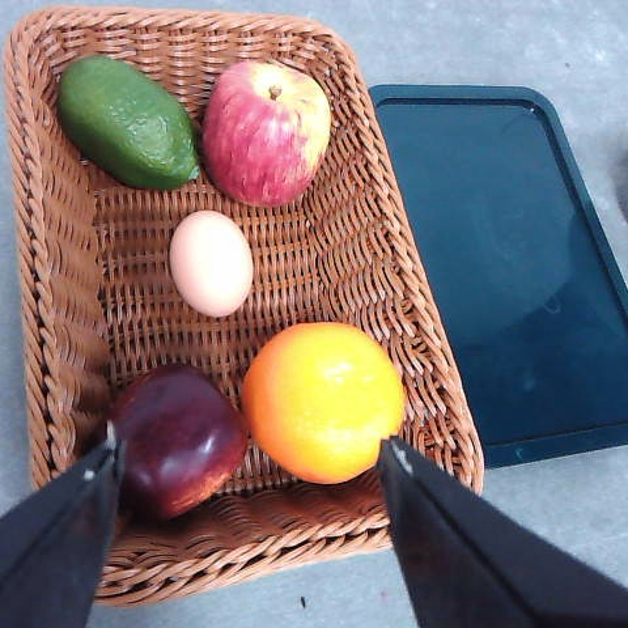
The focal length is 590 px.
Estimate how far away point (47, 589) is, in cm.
8.8
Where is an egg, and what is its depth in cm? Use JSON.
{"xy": [209, 255], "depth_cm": 30.2}
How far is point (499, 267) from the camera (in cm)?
40.1
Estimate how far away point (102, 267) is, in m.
0.328
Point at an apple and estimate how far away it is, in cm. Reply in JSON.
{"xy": [268, 111], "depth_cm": 30.4}
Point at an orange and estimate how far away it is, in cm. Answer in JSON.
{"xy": [323, 398], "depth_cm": 26.6}
